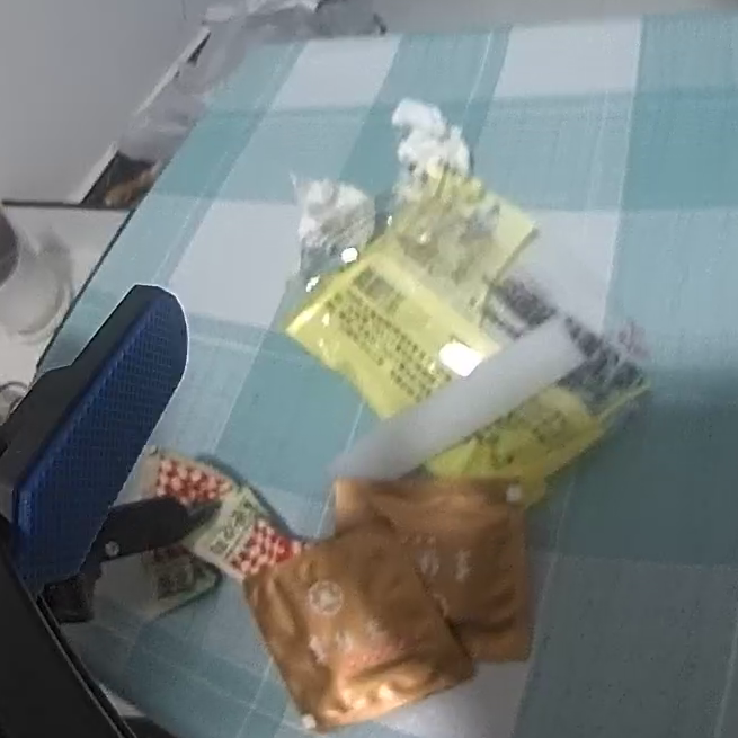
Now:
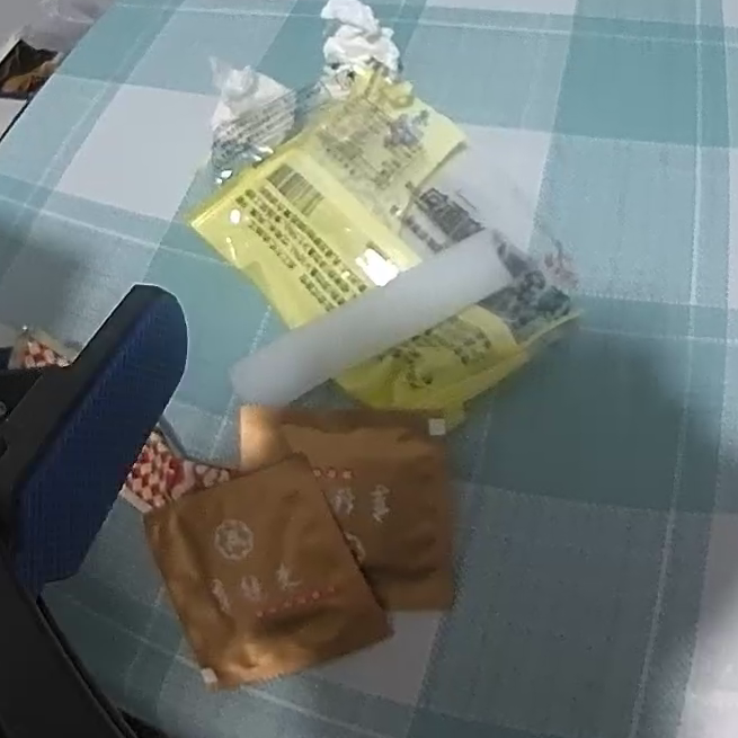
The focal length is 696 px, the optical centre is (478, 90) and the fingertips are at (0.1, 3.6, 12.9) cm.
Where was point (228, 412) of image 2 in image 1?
[328, 498]
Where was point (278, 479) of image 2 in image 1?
[365, 540]
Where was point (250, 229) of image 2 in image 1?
[341, 330]
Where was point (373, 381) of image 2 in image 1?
[459, 464]
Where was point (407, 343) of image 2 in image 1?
[489, 426]
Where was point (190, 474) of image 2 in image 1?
[298, 552]
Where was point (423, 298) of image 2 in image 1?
[502, 382]
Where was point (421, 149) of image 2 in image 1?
[495, 241]
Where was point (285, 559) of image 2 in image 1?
[373, 612]
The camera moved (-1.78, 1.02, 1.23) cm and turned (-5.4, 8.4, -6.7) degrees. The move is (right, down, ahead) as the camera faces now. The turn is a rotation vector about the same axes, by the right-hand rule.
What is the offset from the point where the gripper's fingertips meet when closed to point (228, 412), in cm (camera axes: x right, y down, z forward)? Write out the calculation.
Same point in image 1: (328, 498)
Lens distortion: large, but it has little effect on this depth
Corrected for the turn = (328, 498) rotated by (5.4, -8.4, 6.7) degrees = (184, 405)
Disparity in x = 184 - 228 = -44 px
Pixels from centre = 184 - 478 = -294 px
Depth = (focal length * move right - pixels from centre * move ahead) / disparity = (696 * (-1.78) - (-294) * 1.23) / (-44) = (-1238.88 - (-361.62)) / (-44) = -877.26 / (-44) = 19.9 cm
Right of the camera ≈ -8.2 cm
Down from the camera ≈ 10.5 cm
Offset = (right, down, depth) - fingertips = (-8.2, 10.5, 19.9) - (0.1, 3.6, 12.9) = (-8.3, 6.9, 7.0) cm
Is that point where the fingertips would close? no
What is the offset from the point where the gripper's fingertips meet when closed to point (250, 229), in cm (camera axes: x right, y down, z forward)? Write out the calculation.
Same point in image 1: (341, 330)
Lens distortion: large, but it has little effect on this depth
Corrected for the turn = (341, 330) rotated by (5.4, -8.4, 6.7) degrees = (212, 244)
Disparity in x = 212 - 250 = -38 px
Pixels from centre = 212 - 478 = -266 px
Depth = (focal length * move right - pixels from centre * move ahead) / disparity = (696 * (-1.78) - (-266) * 1.23) / (-38) = (-1238.88 - (-327.18)) / (-38) = -911.7 / (-38) = 24.0 cm
Right of the camera ≈ -8.3 cm
Down from the camera ≈ 5.0 cm
Offset = (right, down, depth) - fingertips = (-8.3, 5.0, 24.0) - (0.1, 3.6, 12.9) = (-8.4, 1.4, 11.1) cm
Is that point where the fingertips would close? no
